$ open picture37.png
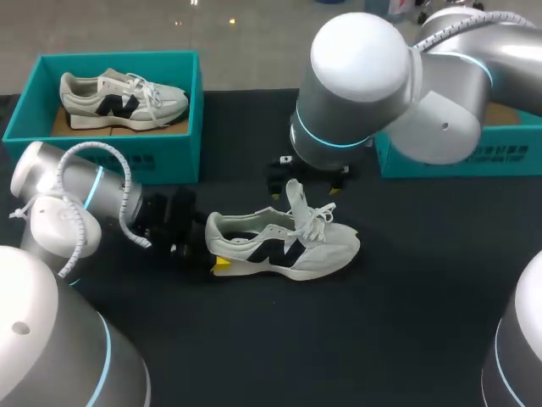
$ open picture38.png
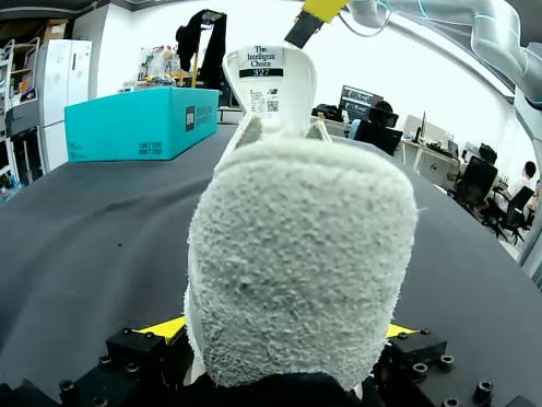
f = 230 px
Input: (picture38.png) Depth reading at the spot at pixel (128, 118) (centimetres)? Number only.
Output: 35.9
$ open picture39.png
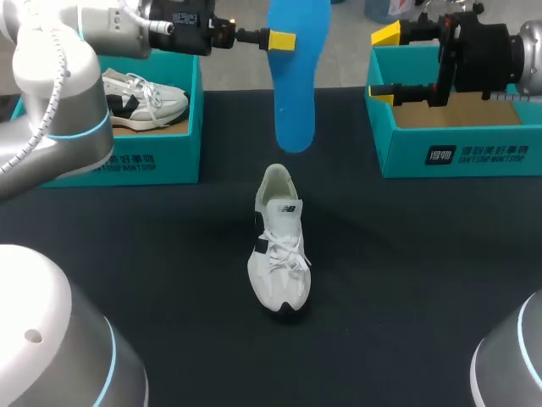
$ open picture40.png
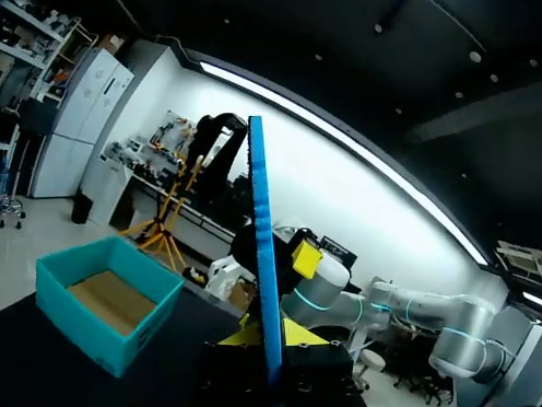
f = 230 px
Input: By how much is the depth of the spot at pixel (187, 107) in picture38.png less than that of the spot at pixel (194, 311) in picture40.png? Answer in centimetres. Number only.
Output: 32.8
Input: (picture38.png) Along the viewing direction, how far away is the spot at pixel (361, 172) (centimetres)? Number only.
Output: 4.5
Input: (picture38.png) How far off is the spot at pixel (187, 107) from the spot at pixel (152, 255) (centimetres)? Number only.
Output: 37.4
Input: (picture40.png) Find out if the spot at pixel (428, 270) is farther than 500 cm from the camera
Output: No
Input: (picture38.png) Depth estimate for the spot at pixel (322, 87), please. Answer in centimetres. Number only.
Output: 278.6
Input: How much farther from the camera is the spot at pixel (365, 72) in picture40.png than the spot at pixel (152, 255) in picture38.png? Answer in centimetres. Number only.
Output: 225.8
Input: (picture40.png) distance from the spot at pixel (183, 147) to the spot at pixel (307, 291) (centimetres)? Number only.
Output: 321.7
